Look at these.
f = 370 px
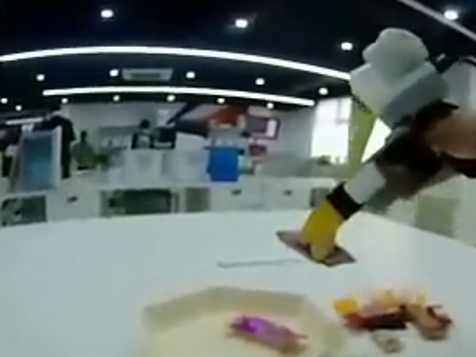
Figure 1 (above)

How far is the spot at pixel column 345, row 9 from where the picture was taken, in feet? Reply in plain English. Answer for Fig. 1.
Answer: The distance between the lens and the spot at pixel column 345, row 9 is 12.2 ft.
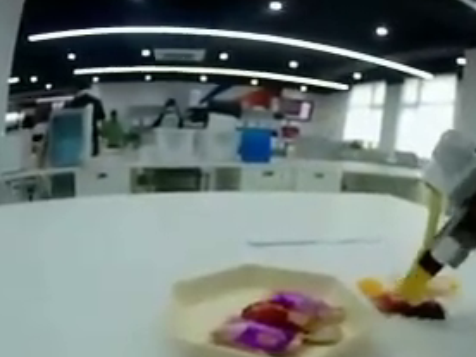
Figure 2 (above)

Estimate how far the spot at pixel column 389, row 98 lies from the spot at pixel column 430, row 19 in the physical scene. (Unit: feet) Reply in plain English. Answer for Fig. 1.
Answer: The real-world distance between the spot at pixel column 430, row 19 and the spot at pixel column 389, row 98 is approximately 13.5 ft.
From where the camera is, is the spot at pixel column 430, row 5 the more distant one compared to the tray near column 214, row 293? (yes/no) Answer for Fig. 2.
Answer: yes
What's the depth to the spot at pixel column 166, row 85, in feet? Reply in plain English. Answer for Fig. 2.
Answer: Seen from the camera, the spot at pixel column 166, row 85 lies at a depth of 20.1 ft.
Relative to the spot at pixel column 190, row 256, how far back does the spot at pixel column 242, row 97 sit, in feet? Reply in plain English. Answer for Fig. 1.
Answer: The distance from the camera to the spot at pixel column 242, row 97 exceeds that to the spot at pixel column 190, row 256 by 18.4 ft.
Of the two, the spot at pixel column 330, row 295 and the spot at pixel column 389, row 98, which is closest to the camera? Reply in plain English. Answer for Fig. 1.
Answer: The spot at pixel column 330, row 295 and the spot at pixel column 389, row 98 differ in depth, and the closer of them is the spot at pixel column 389, row 98.
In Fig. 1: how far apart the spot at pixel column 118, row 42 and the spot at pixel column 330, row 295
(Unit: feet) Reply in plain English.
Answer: Straight-line distance, the spot at pixel column 118, row 42 to the spot at pixel column 330, row 295: 17.1 ft.
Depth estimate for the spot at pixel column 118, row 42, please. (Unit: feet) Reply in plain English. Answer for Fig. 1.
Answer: The photo places the spot at pixel column 118, row 42 at a depth of 15.9 ft.
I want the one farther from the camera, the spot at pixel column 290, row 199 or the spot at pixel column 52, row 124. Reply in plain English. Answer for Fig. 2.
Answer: Comparing how far the spot at pixel column 290, row 199 and the spot at pixel column 52, row 124 are from the camera, the farther is the spot at pixel column 52, row 124.
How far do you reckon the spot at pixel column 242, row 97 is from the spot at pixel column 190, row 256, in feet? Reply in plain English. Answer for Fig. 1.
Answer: Taking depth into account, the spot at pixel column 242, row 97 and the spot at pixel column 190, row 256 are 19.1 ft apart.
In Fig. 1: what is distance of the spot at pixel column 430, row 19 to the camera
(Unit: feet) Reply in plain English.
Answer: The range from the camera to the spot at pixel column 430, row 19 is 11.3 ft.
